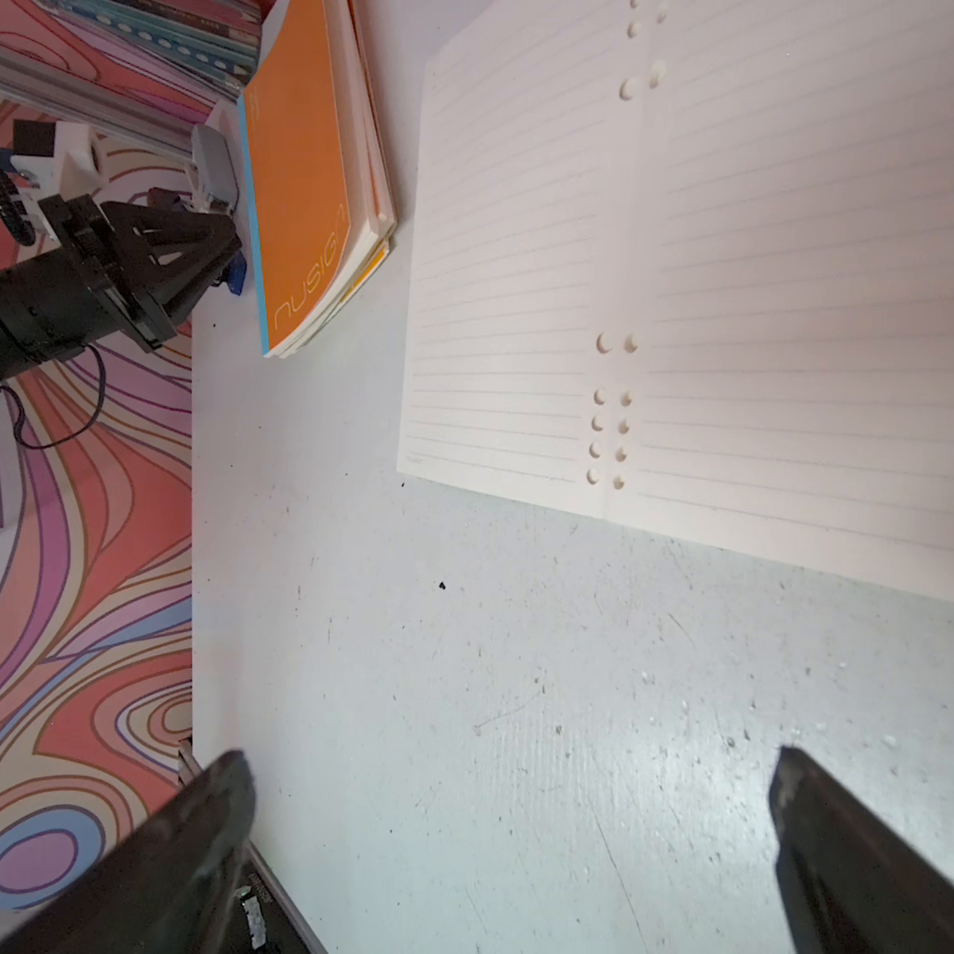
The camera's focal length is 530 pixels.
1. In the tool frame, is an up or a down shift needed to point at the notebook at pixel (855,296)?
up
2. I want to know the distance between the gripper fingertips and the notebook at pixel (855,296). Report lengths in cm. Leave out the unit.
14.3
